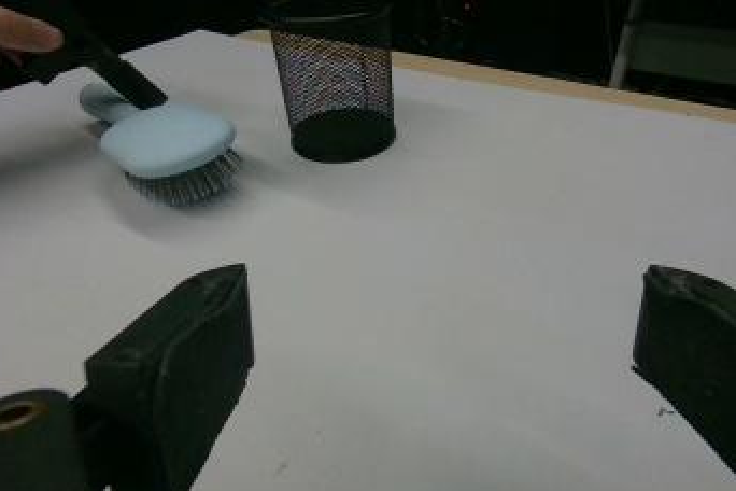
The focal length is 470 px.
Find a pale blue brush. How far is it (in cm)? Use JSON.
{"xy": [166, 141], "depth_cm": 29.6}
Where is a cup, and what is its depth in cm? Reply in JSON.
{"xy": [330, 33], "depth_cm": 28.5}
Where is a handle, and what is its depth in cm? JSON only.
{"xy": [102, 102], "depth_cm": 38.3}
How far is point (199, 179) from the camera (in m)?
0.31
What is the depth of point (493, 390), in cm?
19.6
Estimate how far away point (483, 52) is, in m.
1.85
